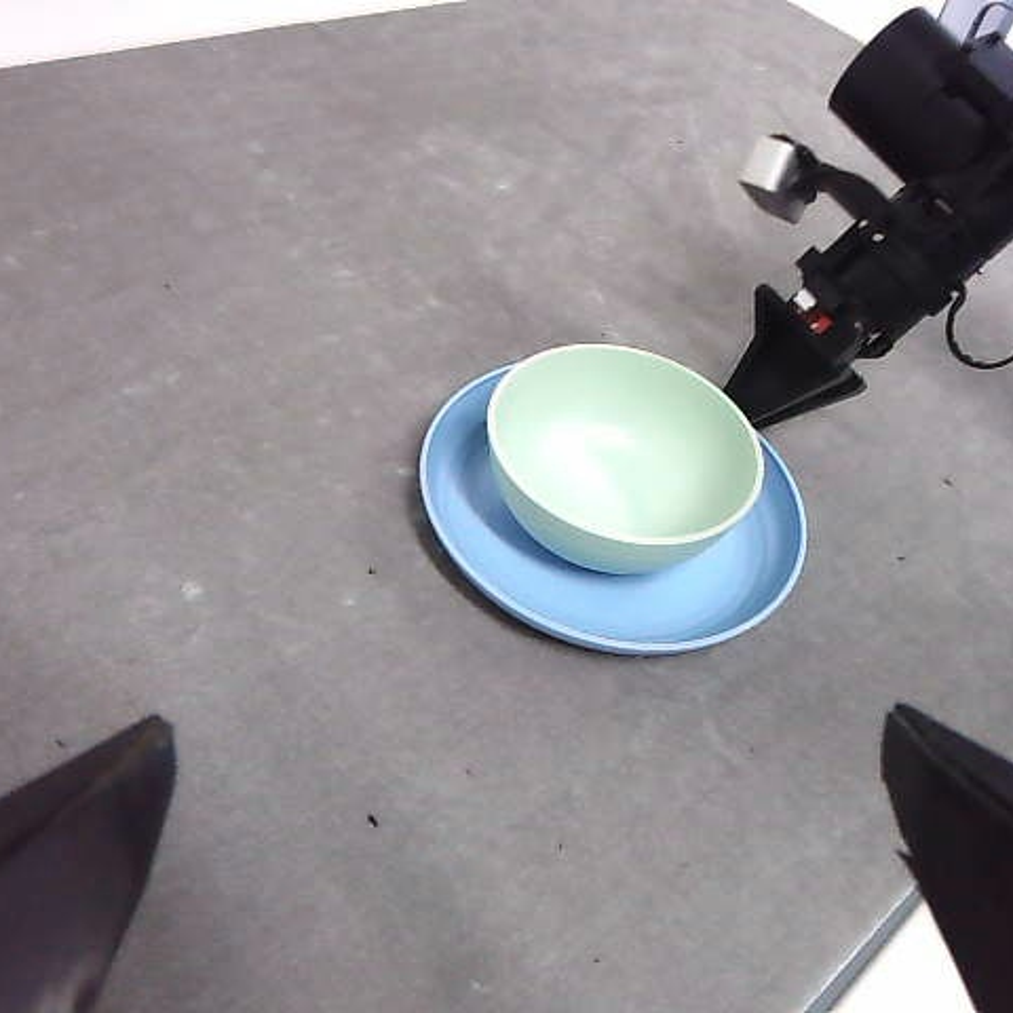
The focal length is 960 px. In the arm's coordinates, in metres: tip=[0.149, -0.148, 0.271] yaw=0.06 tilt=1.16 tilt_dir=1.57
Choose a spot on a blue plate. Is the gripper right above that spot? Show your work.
Blue plate: pixel (686, 613)
Where the gripper would land: below the picture
Offset right in the picture: about 0.108 m
Offset up in the picture: about 0.228 m
Picture right, in the arm's axes = (cos(yaw), sin(yaw)) = (cos(0.06), sin(0.06)) = (0.998, 0.060)
Picture up, in the arm's axes = (-sin(yaw), cos(yaw)) = (-0.060, 0.998)
Move = offset right * picture right + offset up * picture up = 0.108 * (0.998, 0.060) + 0.228 * (-0.060, 0.998) = (0.094, 0.234) m
Goal = tip + move = (0.149, -0.148) + (0.094, 0.234) = (0.243, 0.086) m
Length of the move = sqrt(0.094^2 + 0.234^2) = 0.252 m
Lined up (within 0.02 m)? 0.252 >= 0.02, so no
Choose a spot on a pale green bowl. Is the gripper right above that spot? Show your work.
Pale green bowl: pixel (623, 452)
Where the gripper would land: below the picture
Offset right in the picture: about 0.083 m
Offset up in the picture: about 0.335 m
Picture right, in the arm's axes = (cos(yaw), sin(yaw)) = (cos(0.06), sin(0.06)) = (0.998, 0.060)
Picture up, in the arm's axes = (-sin(yaw), cos(yaw)) = (-0.060, 0.998)
Move = offset right * picture right + offset up * picture up = 0.083 * (0.998, 0.060) + 0.335 * (-0.060, 0.998) = (0.063, 0.339) m
Goal = tip + move = (0.149, -0.148) + (0.063, 0.339) = (0.212, 0.191) m
Length of the move = sqrt(0.063^2 + 0.339^2) = 0.345 m
Lined up (within 0.02 m)? 0.345 >= 0.02, so no
